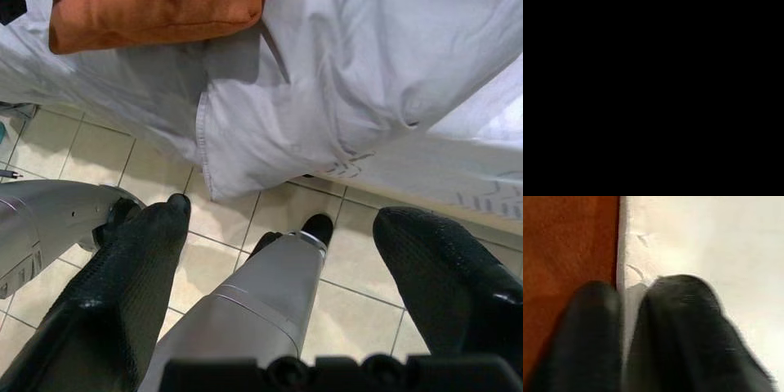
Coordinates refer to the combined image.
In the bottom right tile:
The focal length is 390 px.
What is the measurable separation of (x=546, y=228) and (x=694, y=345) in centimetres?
6.4

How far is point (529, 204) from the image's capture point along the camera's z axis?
0.397 ft

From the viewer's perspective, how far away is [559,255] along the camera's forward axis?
10.7 centimetres

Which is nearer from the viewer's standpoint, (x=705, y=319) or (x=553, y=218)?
(x=705, y=319)

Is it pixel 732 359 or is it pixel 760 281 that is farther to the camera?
pixel 760 281

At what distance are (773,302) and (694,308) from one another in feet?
0.163

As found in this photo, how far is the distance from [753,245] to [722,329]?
0.063 metres

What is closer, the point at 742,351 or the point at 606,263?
the point at 742,351

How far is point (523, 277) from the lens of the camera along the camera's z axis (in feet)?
0.354

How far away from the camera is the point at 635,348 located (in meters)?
0.098

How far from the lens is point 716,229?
4.92 inches

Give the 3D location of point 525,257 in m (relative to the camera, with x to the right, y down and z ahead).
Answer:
(-0.038, -0.011, 0.111)

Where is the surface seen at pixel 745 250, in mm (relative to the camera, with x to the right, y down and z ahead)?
(29, -14, 126)

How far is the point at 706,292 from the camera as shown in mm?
88

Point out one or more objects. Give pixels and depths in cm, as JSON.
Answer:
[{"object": "orange cushion", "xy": [556, 224], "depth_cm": 11.2}]

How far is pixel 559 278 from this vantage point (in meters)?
0.106

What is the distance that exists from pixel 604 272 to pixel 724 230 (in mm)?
43

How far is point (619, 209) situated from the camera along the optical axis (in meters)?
0.119
